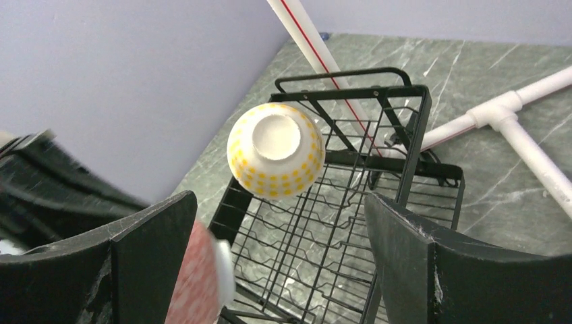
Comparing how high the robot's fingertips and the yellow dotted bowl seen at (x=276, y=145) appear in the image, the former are lower.
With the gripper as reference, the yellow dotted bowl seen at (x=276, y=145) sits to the left.
